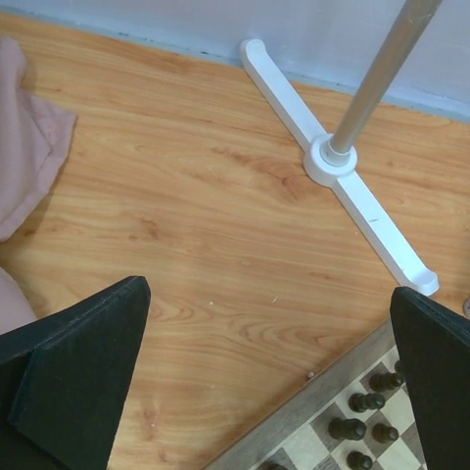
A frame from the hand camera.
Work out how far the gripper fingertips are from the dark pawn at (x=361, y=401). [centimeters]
Around 25.6 centimetres
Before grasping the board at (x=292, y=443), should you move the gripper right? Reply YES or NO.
YES
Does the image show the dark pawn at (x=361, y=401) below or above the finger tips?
Below
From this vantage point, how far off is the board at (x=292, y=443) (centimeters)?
Around 35.7 centimetres
